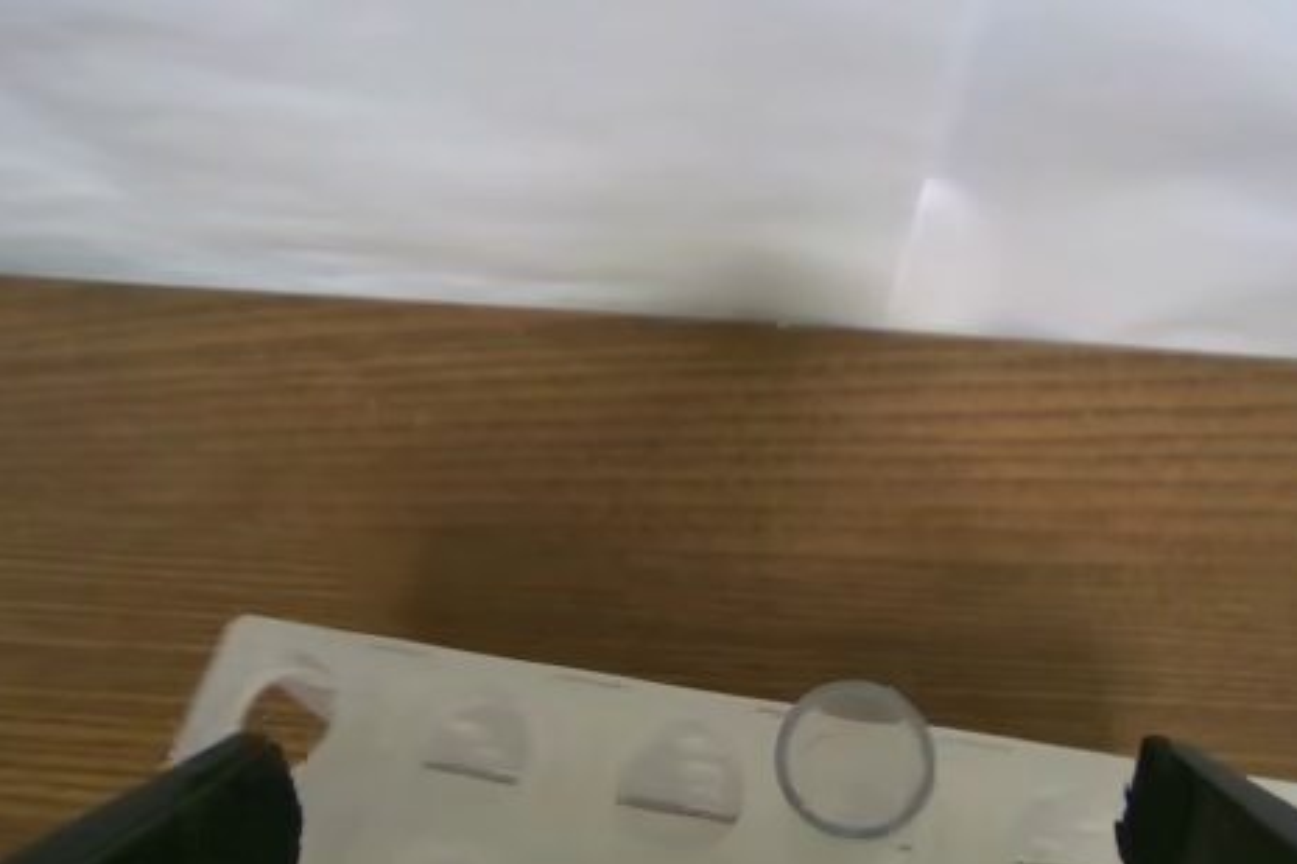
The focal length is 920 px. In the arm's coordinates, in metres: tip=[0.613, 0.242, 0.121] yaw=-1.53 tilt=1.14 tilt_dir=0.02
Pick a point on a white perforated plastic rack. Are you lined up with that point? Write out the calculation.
White perforated plastic rack: pixel (563, 857)
Spot straight below the gripper: (718, 856)
Offset right in the picture ≈ -0.023 m
Offset up in the picture ≈ -0.001 m
Picture right, in the arm's axes = (cos(yaw), sin(yaw)) = (cos(-1.53), sin(-1.53)) = (0.041, -0.999)
Picture up, in the arm's axes = (-sin(yaw), cos(yaw)) = (0.999, 0.041)
Move = offset right × picture right + offset up × picture up = -0.023 × (0.041, -0.999) + (-0.001) × (0.999, 0.041) = (-0.002, 0.023) m
Target = tip + move = (0.613, 0.242) + (-0.002, 0.023) = (0.611, 0.265) m
Distance to move = √((-0.002)² + 0.023²) = 0.023 m
Lined up (within 0.02 m)? 0.023 ≥ 0.02, so no
